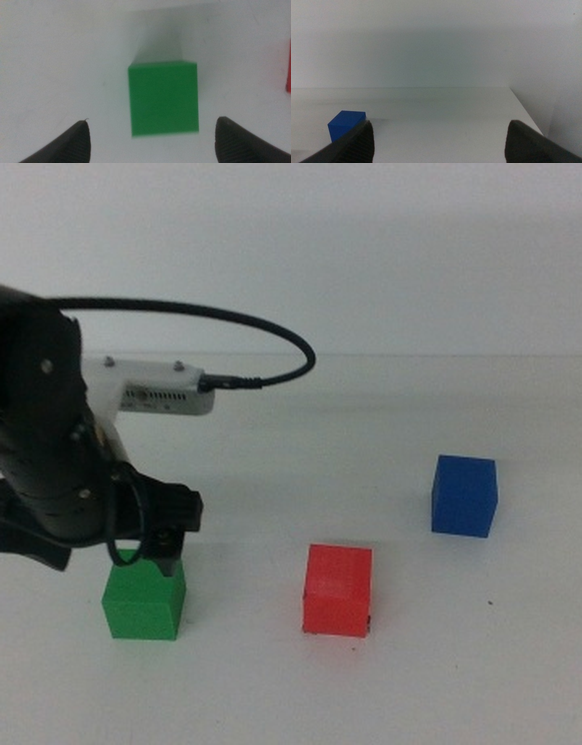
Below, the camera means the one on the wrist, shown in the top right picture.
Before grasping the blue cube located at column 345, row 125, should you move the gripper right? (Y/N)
N
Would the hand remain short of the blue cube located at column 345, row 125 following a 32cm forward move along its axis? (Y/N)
N
